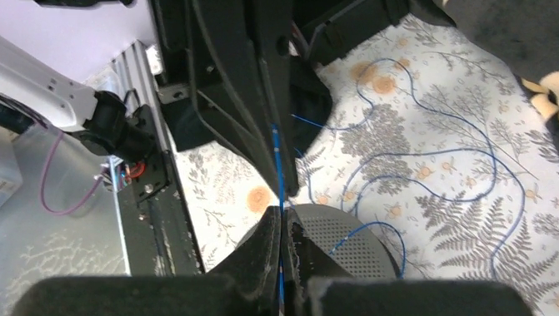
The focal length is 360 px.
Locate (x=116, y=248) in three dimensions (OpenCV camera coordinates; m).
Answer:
(-0.272, 0.151, 0.598)

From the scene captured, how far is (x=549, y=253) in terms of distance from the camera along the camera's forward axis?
34.8 centimetres

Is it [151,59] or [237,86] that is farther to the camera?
[151,59]

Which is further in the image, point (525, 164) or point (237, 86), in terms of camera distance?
point (525, 164)

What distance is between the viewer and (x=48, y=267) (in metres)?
0.65

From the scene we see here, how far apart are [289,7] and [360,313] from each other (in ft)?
0.53

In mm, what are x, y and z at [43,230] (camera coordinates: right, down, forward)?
(-460, 142, 699)

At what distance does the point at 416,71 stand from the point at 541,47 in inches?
7.00

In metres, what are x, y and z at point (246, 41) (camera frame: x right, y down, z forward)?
(-0.015, -0.054, 0.167)

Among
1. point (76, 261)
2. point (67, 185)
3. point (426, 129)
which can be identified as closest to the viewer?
point (426, 129)

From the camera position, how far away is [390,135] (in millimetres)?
471

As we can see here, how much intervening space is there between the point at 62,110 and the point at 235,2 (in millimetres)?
438

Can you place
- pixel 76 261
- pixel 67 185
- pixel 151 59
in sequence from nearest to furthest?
pixel 76 261
pixel 67 185
pixel 151 59

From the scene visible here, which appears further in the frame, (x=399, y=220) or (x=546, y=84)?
(x=399, y=220)

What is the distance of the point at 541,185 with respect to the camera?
37.5cm

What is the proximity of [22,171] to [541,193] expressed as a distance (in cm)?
96.6

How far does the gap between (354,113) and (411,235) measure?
0.19 m

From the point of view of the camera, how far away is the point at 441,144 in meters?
0.44

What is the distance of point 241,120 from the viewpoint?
0.20m

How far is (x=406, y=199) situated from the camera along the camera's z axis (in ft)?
1.41

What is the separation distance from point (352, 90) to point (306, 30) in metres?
0.15

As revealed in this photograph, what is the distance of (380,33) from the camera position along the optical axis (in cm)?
54.2

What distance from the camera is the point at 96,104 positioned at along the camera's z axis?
0.54 m
